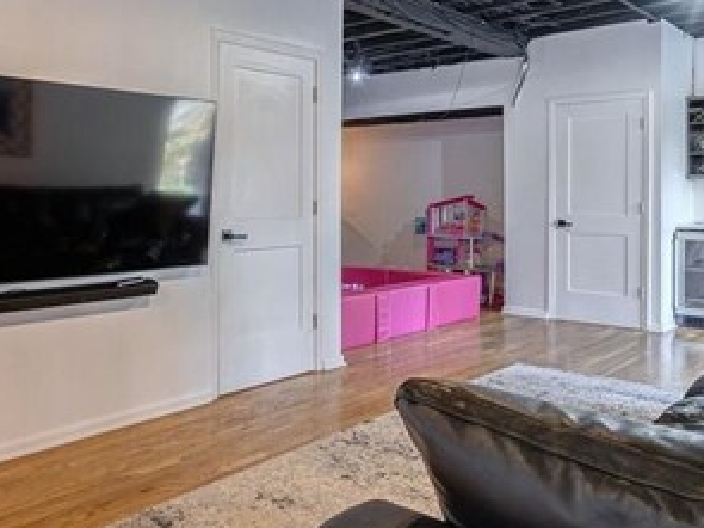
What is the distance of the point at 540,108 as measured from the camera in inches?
276

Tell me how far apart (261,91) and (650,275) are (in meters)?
4.06

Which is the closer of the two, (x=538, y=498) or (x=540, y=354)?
(x=538, y=498)

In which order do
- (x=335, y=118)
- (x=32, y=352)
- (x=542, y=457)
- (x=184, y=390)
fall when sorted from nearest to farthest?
(x=542, y=457), (x=32, y=352), (x=184, y=390), (x=335, y=118)

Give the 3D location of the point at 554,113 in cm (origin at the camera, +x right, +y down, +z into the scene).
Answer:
(197, -150, 689)

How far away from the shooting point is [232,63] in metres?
4.08

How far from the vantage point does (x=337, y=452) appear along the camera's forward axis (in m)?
3.37

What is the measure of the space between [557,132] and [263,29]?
144 inches

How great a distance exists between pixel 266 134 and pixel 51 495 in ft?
7.93

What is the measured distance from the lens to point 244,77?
13.7ft

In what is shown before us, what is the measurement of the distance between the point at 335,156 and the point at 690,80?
4.00 meters

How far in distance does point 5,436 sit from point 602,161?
5520 mm

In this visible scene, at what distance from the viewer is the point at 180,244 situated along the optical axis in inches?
148

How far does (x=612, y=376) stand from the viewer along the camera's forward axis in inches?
195

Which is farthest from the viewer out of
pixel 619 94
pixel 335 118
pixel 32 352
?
pixel 619 94

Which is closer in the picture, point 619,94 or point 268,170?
point 268,170

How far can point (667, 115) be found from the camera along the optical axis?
639 centimetres

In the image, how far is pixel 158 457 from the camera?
3.27m

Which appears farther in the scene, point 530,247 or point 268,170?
point 530,247

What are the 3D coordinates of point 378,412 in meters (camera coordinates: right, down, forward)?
(0.13, 0.81, 4.01)

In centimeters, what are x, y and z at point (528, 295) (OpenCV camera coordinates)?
(176, 28, 727)

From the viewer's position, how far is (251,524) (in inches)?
104

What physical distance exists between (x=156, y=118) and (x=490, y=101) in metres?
4.74
